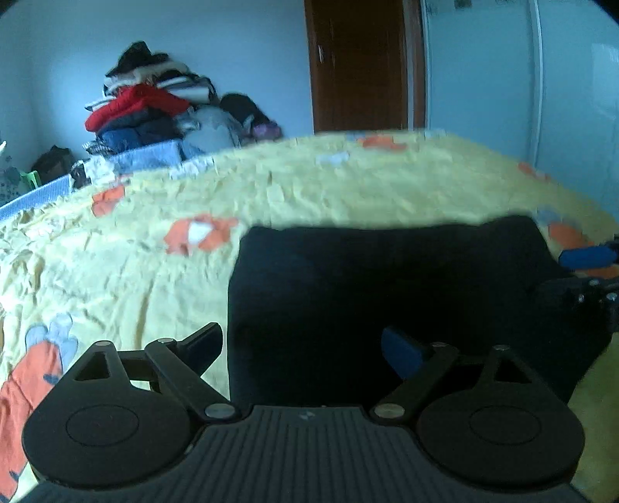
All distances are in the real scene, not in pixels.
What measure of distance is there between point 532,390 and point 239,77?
8.261 ft

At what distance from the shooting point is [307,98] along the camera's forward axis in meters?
2.179

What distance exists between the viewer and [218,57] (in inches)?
71.99

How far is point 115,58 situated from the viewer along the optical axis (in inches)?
61.54

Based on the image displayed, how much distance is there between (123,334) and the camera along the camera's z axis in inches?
7.02

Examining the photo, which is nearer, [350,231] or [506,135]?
[350,231]

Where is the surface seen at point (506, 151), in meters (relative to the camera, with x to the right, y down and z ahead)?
(0.737, -0.401, 0.821)

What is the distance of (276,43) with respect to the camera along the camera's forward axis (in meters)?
1.859

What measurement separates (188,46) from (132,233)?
2327 millimetres

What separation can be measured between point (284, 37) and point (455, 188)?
232.3 centimetres

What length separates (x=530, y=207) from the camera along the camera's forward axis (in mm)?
288

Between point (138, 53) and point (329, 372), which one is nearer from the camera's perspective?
point (329, 372)

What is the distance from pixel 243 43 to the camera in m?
1.809

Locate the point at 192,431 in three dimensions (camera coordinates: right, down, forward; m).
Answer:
(-0.025, 0.038, 0.052)

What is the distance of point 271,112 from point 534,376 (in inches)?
98.40

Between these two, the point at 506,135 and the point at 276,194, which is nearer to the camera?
the point at 276,194

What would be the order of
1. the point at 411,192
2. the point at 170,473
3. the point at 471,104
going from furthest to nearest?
the point at 471,104, the point at 411,192, the point at 170,473

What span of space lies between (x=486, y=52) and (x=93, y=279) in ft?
4.334

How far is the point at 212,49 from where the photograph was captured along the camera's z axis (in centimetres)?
177.8

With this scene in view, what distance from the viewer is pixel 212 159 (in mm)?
548

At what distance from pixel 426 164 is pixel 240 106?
2004 mm

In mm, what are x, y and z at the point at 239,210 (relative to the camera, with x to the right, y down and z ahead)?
(-79, -58, 329)

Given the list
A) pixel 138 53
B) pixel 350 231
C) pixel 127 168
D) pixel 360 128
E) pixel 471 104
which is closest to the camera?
pixel 350 231
